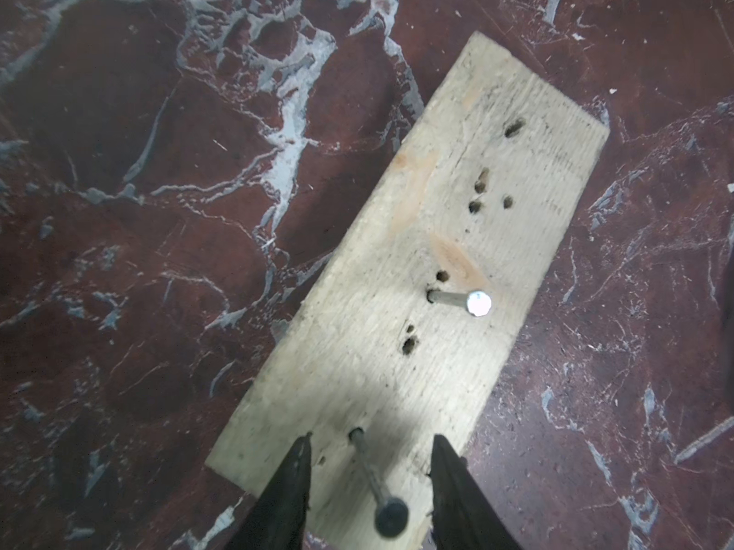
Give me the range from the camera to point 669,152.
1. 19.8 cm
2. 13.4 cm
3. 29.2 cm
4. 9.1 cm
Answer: 1.
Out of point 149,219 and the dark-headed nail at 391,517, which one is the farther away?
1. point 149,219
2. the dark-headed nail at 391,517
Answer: 1.
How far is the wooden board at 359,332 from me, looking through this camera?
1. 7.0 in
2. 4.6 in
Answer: 2.
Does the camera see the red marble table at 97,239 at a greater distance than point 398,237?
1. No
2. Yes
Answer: 2.
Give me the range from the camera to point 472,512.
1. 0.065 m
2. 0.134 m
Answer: 1.
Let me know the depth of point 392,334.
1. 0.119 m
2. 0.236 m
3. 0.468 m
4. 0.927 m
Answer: 1.
